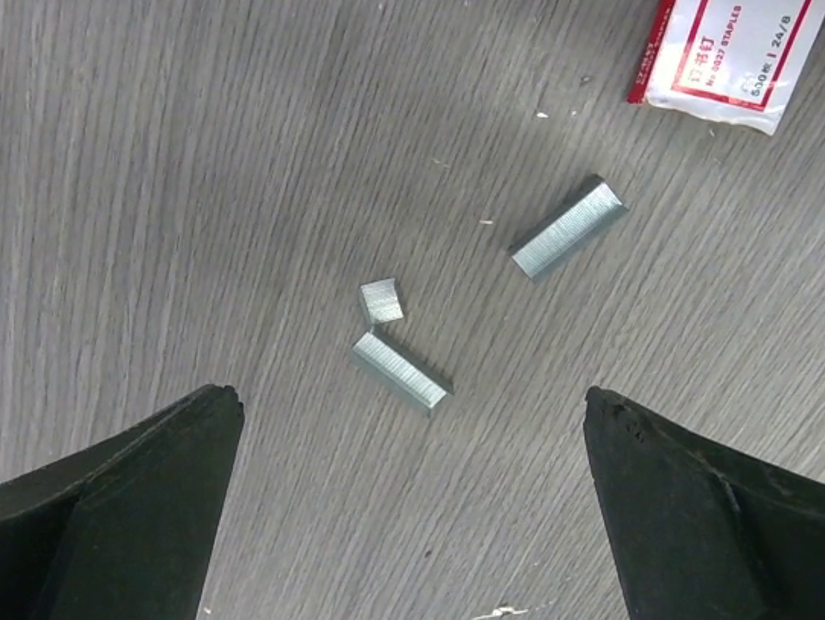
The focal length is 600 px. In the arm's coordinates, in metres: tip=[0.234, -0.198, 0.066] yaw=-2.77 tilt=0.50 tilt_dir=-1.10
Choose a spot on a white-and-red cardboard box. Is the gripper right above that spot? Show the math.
White-and-red cardboard box: pixel (737, 22)
Where the gripper would land: (419, 323)
Error right in the image ≈ 0.081 m
Error up in the image ≈ 0.089 m
Image right, in the arm's axes = (cos(yaw), sin(yaw)) = (cos(-2.77), sin(-2.77)) = (-0.932, -0.363)
Image up, in the arm's axes = (-sin(yaw), cos(yaw)) = (0.363, -0.932)
Move = error right × image right + error up × image up = 0.081 × (-0.932, -0.363) + 0.089 × (0.363, -0.932) = (-0.043, -0.112) m
New position = tip + move = (0.234, -0.198) + (-0.043, -0.112) = (0.191, -0.310) m
Length of the move = √((-0.043)² + (-0.112)²) = 0.120 m
Lined up (within 0.02 m)? 0.120 ≥ 0.02, so no
